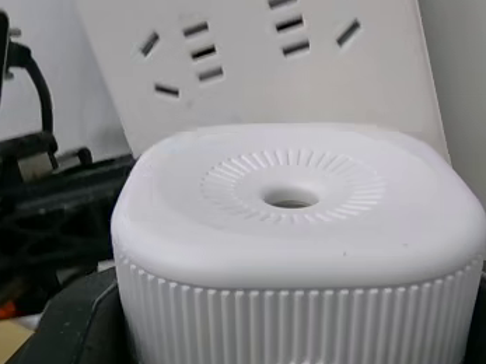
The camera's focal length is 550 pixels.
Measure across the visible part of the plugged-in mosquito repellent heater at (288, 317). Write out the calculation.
True size ~ 4.9 cm
Opposite edges: (126, 317), (469, 317)
Apparent size = 469 - 126 = 343 px
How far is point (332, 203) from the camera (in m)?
0.082
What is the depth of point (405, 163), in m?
0.094
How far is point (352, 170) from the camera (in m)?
0.095
